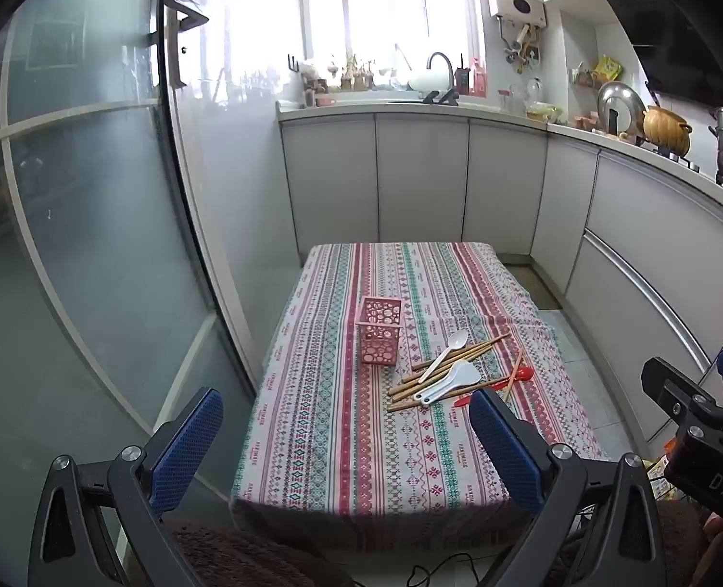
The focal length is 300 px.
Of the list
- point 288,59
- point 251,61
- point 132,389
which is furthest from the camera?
point 288,59

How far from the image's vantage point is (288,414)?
445 mm

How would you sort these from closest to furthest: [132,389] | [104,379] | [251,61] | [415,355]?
[104,379] → [132,389] → [415,355] → [251,61]

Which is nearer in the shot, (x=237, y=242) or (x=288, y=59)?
(x=237, y=242)

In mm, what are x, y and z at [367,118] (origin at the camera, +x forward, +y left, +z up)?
(1082, -33, 732)

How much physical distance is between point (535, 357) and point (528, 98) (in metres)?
1.594

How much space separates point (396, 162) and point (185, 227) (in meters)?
1.016

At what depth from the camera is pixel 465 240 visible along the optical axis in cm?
138.2

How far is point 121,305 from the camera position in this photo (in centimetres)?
25.2

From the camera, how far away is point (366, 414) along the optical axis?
45.0 cm

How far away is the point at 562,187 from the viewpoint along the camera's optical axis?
1012 mm

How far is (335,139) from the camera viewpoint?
1.138 meters

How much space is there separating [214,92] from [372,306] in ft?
2.247

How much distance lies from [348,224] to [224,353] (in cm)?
98.1

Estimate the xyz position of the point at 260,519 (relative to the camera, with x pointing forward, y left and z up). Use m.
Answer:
(0.356, 0.161, -0.367)

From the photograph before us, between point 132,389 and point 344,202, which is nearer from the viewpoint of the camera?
point 132,389

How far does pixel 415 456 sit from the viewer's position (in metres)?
0.382

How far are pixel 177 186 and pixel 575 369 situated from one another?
1252 millimetres

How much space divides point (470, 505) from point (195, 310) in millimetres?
513

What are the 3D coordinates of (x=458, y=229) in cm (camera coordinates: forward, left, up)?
(135.2, -46.6, 30.9)

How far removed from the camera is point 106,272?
22.8 centimetres

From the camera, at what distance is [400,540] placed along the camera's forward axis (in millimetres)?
401
